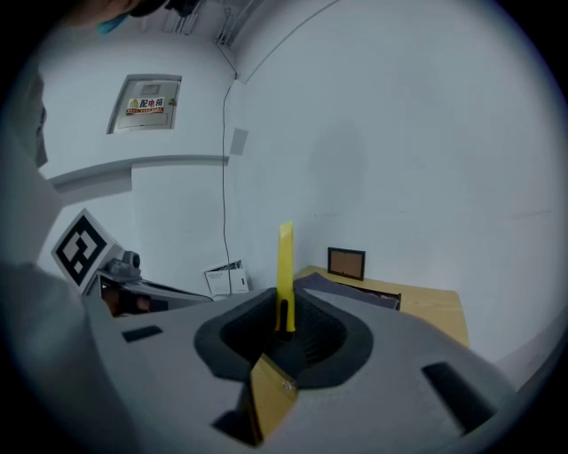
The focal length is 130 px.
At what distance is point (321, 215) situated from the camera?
21.02 inches

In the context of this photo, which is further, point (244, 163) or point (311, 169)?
point (244, 163)

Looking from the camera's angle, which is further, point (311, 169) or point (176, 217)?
point (176, 217)

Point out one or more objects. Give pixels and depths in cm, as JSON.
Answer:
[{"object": "strip", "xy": [286, 264], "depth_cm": 11.0}]

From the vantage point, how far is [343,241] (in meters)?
0.482

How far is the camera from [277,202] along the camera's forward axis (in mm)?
716

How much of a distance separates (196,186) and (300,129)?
744 millimetres

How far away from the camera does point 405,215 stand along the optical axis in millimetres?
313

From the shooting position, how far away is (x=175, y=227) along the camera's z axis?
71.8cm

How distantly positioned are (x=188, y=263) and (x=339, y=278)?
0.909 m

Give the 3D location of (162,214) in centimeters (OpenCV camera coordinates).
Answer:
(-76.2, -6.4, 66.6)

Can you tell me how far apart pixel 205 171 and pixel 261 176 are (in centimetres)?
43.0

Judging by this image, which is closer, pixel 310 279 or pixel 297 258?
pixel 310 279

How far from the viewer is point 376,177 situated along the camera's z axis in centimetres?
35.7

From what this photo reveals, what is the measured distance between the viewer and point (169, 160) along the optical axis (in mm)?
660

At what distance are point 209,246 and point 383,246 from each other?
985 millimetres

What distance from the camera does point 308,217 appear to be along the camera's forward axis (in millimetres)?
587

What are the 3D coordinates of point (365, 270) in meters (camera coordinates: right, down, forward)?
(0.290, 0.166, 0.429)
